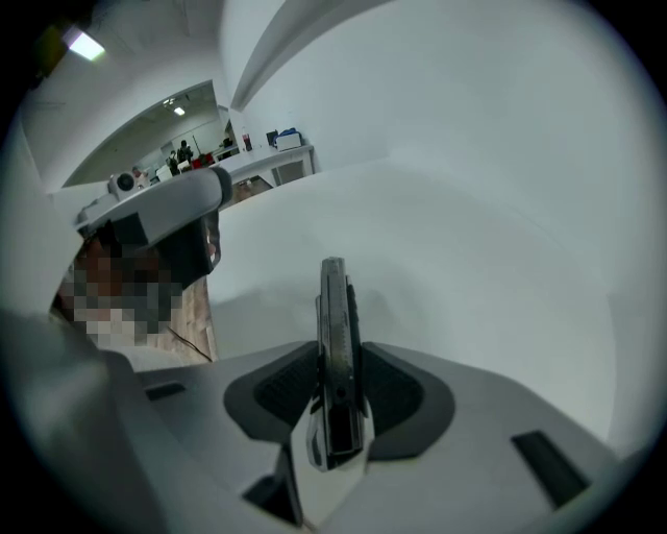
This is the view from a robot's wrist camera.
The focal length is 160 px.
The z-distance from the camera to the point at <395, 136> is 41.3 cm.
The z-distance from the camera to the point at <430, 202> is 27.3 cm.
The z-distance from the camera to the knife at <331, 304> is 11.7 cm.
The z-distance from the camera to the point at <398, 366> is 7.0 cm.
